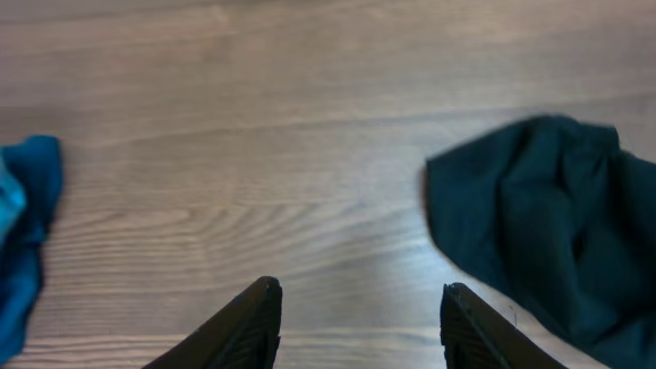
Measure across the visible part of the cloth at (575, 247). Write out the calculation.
Physical span ≈ 21.1 cm
Endpoints: (575, 121), (575, 345)
Span in the image = 345 - 121 = 224 px
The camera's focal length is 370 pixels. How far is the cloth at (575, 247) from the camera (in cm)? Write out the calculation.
Distance from the camera = focal length · physical span / span in the image = 370 · 21.1 / 224 = 34.9 cm
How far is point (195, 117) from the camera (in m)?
0.414
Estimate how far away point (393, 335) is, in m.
0.341
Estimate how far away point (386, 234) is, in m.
0.365
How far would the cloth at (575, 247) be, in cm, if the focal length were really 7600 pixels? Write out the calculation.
Distance from the camera = focal length · physical span / span in the image = 7600 · 21.1 / 224 = 715.9 cm
